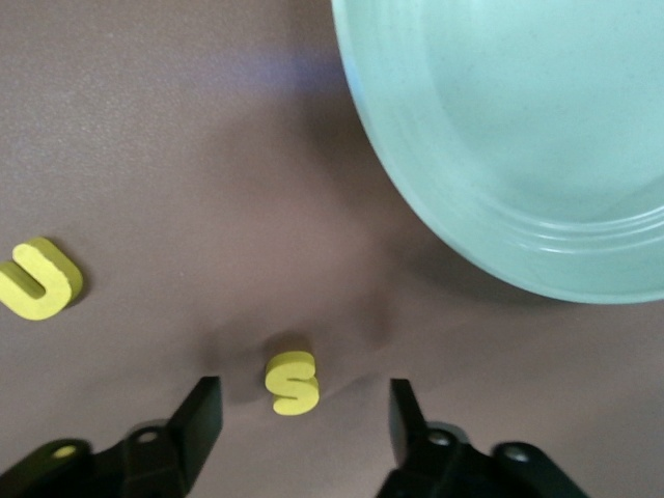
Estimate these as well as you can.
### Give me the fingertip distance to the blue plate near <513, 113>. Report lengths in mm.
That's about 130 mm.

